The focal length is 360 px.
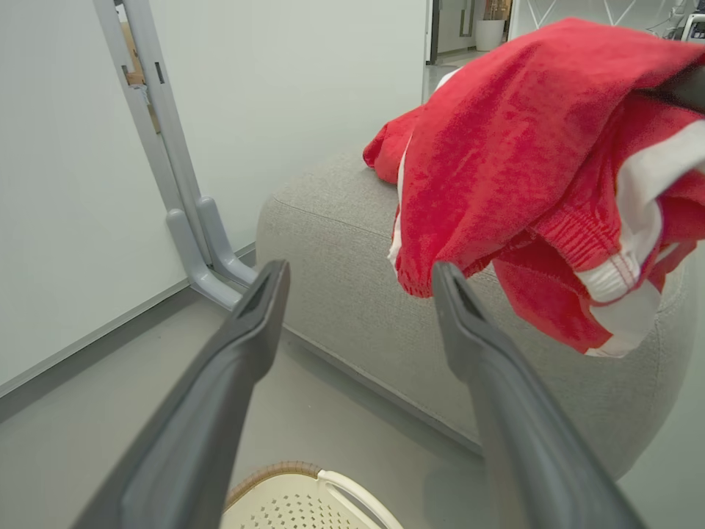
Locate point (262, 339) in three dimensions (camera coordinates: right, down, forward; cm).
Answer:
(-2.0, 1.7, 8.2)

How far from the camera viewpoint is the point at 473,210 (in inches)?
6.48

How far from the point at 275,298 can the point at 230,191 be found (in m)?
0.768

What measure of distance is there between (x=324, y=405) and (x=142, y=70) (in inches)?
25.30

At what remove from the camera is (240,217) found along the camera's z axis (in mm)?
840

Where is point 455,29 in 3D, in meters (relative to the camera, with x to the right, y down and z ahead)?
(1.185, -2.699, 3.985)

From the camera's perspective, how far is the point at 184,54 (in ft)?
2.039

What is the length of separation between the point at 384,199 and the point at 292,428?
386 millimetres

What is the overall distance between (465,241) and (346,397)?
19.93 inches

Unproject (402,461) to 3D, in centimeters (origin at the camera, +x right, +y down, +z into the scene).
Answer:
(7.2, 28.5, 52.4)

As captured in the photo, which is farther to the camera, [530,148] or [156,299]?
[156,299]

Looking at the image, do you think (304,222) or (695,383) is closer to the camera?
(304,222)

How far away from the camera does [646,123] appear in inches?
5.29

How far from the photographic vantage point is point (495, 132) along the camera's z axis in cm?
15.3

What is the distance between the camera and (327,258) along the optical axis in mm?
457

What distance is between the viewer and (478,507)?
1.551 ft

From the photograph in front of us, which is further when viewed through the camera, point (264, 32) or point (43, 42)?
point (264, 32)

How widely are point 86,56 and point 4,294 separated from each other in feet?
1.270

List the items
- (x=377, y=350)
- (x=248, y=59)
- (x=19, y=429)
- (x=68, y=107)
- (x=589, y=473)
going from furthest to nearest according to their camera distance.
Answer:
(x=248, y=59) > (x=19, y=429) > (x=68, y=107) > (x=377, y=350) > (x=589, y=473)

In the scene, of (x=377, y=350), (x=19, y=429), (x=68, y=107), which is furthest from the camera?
(x=19, y=429)

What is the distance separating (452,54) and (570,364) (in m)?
4.693

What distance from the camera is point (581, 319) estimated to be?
18.5 cm

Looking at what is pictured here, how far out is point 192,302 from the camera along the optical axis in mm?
823
